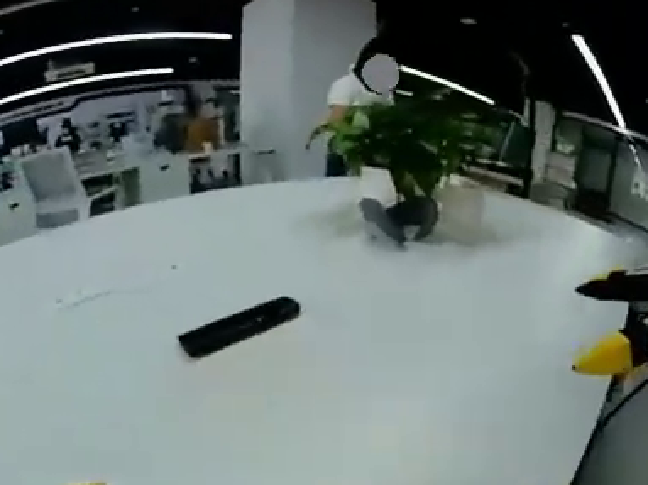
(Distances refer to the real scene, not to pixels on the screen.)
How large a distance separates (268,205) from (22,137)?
15.400ft

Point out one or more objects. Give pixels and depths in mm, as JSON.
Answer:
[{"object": "big white round counter", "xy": [305, 441], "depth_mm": 249}]

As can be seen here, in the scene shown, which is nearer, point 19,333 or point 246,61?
point 19,333

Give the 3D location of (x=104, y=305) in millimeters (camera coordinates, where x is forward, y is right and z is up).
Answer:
(432, -310, -76)

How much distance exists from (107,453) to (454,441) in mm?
291

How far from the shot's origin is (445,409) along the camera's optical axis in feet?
0.943

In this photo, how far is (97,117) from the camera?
412.5 cm

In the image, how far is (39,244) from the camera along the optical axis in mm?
696

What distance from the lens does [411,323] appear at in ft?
1.394

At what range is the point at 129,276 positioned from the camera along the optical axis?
0.522m

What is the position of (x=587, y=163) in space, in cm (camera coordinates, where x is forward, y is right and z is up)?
(340.4, 315.2, 114.0)

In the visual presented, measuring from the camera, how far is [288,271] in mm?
554

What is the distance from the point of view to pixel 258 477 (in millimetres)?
213

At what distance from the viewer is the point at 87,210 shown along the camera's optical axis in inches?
64.21

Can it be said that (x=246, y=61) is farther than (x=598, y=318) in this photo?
Yes

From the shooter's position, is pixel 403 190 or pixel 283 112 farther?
pixel 283 112

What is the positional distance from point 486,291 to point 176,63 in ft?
17.821

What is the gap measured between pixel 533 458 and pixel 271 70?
3201 mm
